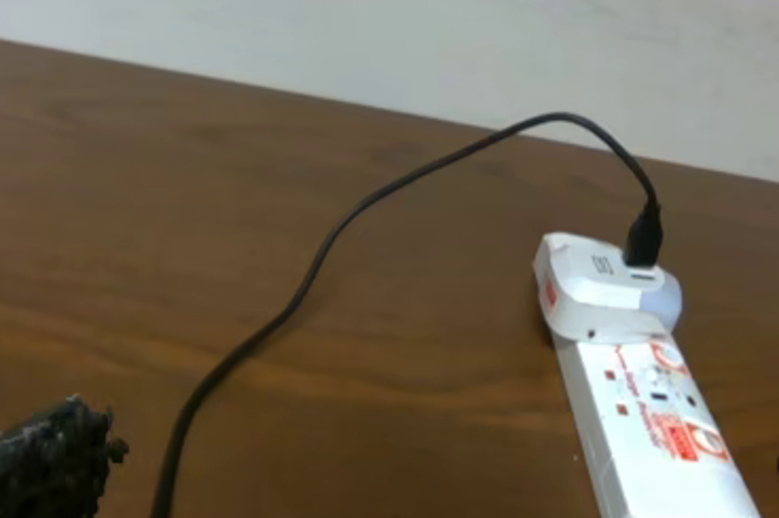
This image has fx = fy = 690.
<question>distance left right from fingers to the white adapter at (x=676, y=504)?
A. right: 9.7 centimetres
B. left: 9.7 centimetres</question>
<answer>A</answer>
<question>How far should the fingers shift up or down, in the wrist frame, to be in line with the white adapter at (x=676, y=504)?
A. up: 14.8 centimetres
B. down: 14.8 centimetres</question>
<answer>B</answer>
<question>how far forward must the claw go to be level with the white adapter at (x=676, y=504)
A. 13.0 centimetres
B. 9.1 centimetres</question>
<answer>A</answer>
